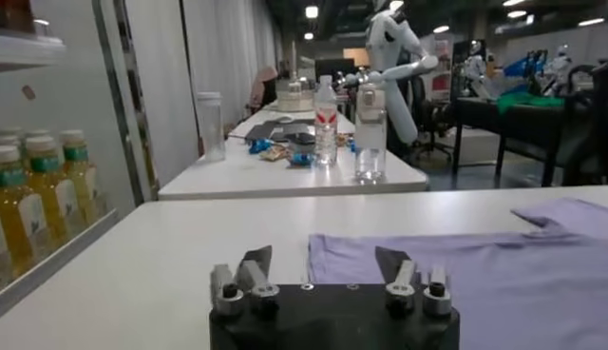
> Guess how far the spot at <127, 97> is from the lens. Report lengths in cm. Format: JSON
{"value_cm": 188.4}
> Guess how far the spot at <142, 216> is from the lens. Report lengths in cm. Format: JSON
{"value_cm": 54.8}
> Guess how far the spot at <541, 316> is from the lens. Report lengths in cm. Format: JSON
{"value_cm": 29.0}
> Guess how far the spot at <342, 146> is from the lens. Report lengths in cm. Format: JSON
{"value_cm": 103.0}
